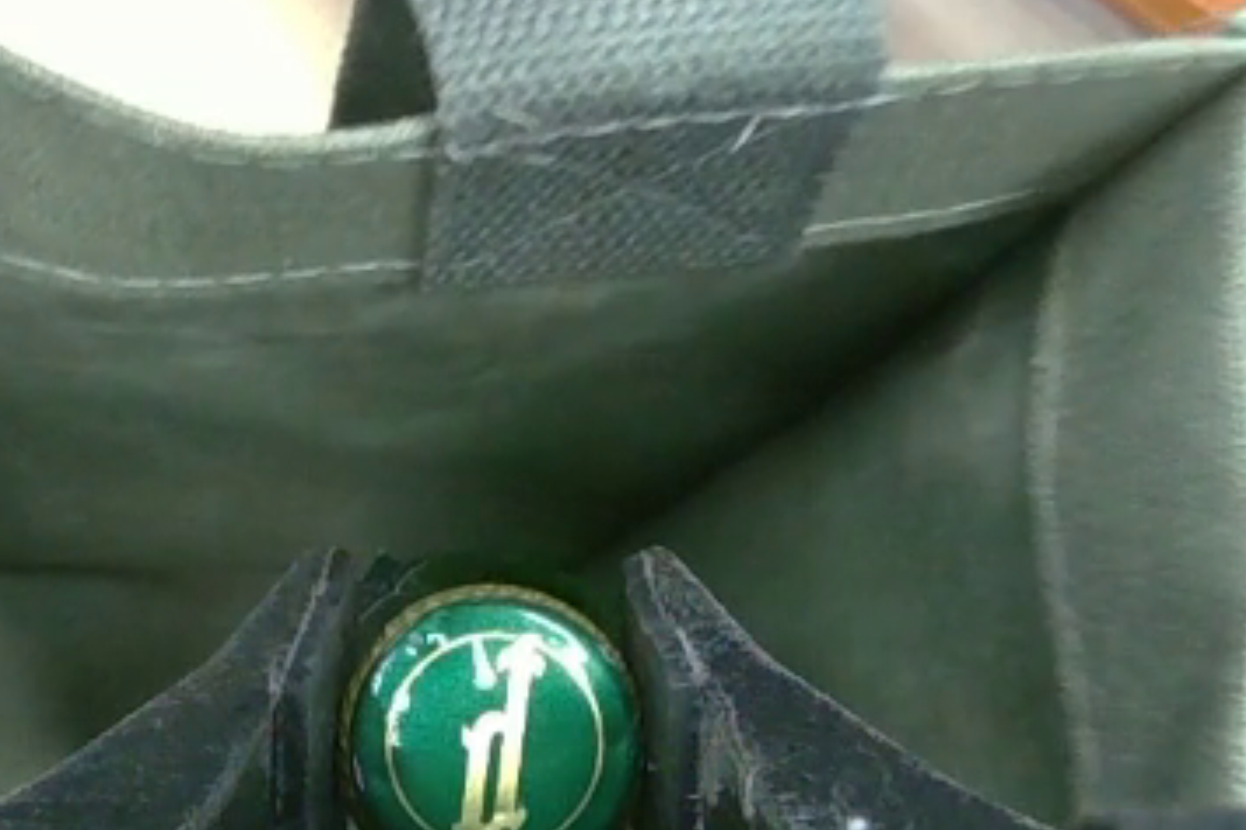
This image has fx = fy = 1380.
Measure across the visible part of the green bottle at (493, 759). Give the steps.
Real size: about 1.9 cm
Opposite edges: (344, 759), (638, 759)
Apparent size = 638 - 344 = 294 px
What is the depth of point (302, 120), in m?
0.423
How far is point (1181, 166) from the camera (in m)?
0.137
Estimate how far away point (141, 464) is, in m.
0.249
